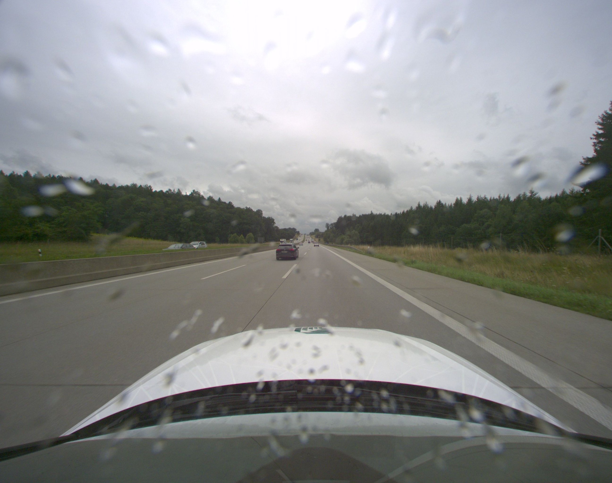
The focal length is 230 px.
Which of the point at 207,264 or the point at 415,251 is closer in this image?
the point at 207,264

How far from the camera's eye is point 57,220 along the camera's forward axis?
40.4 metres

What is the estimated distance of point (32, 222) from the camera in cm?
3609

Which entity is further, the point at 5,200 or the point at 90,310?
the point at 5,200

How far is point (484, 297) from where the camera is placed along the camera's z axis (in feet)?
19.8

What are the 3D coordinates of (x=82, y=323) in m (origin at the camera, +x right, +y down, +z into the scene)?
(-4.47, 1.63, 4.50)

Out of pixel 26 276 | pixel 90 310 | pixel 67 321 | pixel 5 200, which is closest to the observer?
pixel 67 321

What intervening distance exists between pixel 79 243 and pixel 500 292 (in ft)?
193

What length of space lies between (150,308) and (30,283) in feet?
20.6

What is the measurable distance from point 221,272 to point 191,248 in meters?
12.3

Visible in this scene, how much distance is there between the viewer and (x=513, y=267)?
11.7 metres

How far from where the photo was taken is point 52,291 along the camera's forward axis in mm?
7528

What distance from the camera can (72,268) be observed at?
30.5 ft

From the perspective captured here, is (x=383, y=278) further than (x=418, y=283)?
Yes

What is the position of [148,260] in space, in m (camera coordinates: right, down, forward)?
(-9.48, 1.19, 13.38)

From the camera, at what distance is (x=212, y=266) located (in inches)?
603

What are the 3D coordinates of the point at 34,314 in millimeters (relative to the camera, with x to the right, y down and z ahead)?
(-6149, 1632, 5101)

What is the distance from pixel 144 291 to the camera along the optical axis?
7.40m

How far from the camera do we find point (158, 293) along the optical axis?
695 centimetres

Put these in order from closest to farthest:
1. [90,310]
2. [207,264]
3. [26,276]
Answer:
1. [90,310]
2. [26,276]
3. [207,264]

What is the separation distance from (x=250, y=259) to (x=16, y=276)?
13.7 meters

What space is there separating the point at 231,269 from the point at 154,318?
27.7 feet

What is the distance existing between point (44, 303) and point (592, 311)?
12.8 m
